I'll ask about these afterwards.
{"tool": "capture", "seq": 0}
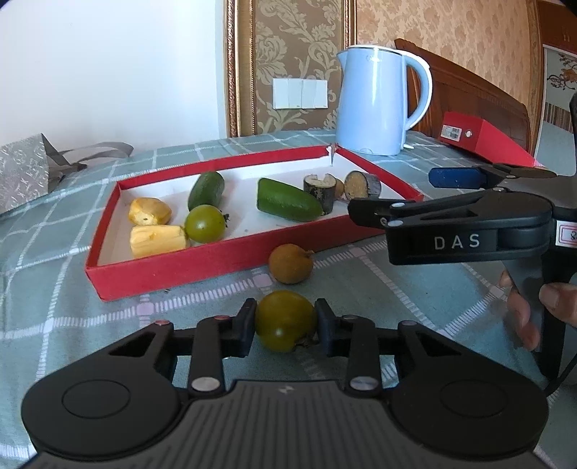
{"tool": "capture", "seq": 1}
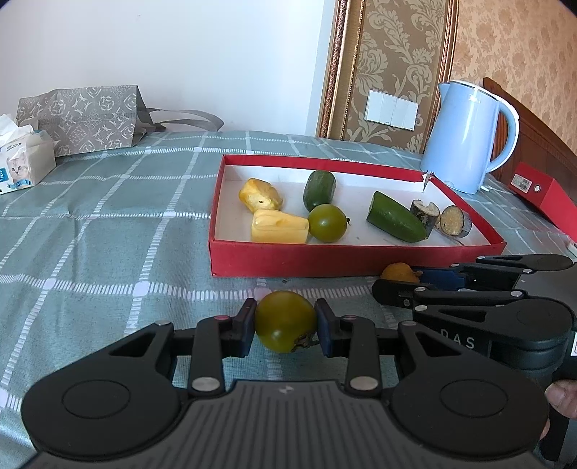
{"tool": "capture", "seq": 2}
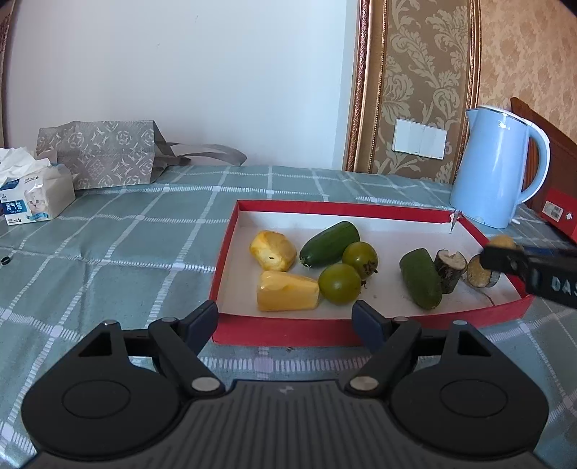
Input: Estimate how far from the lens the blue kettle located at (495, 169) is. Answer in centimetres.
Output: 38.9
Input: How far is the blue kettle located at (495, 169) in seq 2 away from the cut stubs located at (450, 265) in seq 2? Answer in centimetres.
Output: 33.3
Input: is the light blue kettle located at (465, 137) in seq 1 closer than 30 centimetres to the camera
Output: No
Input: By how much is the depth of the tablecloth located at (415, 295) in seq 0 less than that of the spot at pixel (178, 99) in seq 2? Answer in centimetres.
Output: 44.8
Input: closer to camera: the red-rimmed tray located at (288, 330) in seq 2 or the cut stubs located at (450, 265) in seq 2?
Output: red-rimmed tray
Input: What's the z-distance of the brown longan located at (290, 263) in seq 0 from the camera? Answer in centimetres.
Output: 18.9
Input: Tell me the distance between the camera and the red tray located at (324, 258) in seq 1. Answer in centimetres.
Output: 19.4
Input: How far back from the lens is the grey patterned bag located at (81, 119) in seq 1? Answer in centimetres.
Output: 35.3
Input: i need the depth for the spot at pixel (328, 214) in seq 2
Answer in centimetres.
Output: 33.5
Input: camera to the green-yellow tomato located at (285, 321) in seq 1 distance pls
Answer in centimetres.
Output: 12.8
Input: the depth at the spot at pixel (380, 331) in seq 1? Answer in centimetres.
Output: 9.8
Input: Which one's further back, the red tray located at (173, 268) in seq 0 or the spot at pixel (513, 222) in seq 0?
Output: red tray located at (173, 268) in seq 0
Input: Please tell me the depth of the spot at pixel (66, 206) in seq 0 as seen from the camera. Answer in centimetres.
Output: 31.4
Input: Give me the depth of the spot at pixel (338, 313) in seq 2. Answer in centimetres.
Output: 21.3
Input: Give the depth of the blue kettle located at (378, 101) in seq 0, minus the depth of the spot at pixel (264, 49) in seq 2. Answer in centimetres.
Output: -12.5
